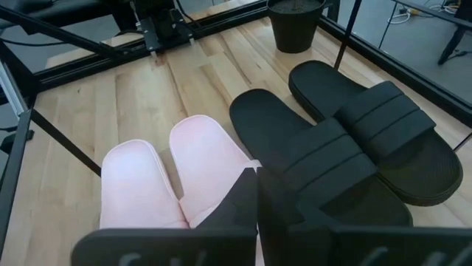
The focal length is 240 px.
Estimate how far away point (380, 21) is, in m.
2.14
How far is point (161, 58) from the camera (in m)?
0.63
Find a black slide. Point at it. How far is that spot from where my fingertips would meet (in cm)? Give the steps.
Where the fingertips would meet: at (258, 175), depth ≈ 10.9 cm
Black slide: at (380, 117), depth ≈ 26.1 cm
Forward = object depth − fingertip depth = 26.1 − 10.9 = 15.2 cm
Right of the fingertips ≈ 14.9 cm
Down from the fingertips ≈ -3.7 cm
Distance = √(forward² + right² + down²) = √(15.2² + 14.9² + (-3.7)²) = 21.6 cm
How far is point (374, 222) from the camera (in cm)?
23.0
